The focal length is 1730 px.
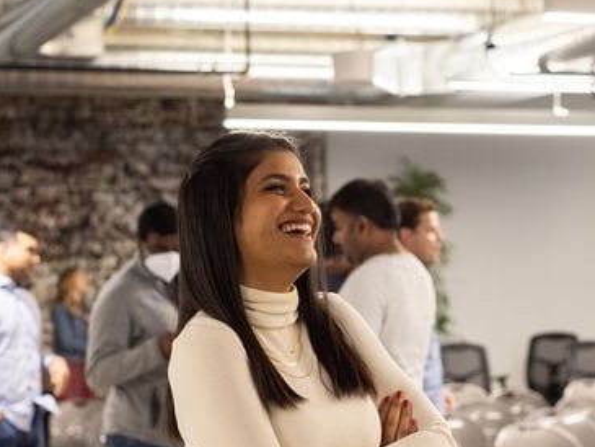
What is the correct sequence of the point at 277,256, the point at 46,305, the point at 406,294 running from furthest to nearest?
the point at 46,305
the point at 406,294
the point at 277,256

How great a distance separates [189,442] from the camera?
2.71 m

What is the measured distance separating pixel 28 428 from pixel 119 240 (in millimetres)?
9024

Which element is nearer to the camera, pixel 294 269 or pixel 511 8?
pixel 294 269

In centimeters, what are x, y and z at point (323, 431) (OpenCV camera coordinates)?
(4, 33, 271)

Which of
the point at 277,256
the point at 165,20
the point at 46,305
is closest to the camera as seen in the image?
the point at 277,256

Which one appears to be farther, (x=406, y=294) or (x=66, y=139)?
(x=66, y=139)

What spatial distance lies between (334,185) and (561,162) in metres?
2.67

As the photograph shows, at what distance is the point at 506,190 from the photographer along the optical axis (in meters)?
18.5

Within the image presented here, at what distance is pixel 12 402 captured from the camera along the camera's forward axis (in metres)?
8.06

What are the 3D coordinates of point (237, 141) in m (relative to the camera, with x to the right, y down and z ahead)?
(-0.10, -0.13, 2.82)

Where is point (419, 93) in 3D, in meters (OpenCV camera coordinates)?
(0.96, -1.02, 13.66)

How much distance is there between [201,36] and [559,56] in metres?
3.94

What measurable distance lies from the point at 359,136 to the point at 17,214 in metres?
3.64

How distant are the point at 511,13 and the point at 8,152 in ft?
18.0

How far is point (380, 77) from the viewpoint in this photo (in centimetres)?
1323

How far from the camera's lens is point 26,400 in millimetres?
8124

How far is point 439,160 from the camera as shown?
18223mm

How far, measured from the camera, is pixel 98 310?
661cm

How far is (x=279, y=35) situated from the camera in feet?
53.3

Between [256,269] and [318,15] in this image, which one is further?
[318,15]

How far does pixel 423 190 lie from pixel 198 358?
15.0 meters

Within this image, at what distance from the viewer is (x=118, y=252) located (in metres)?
17.1
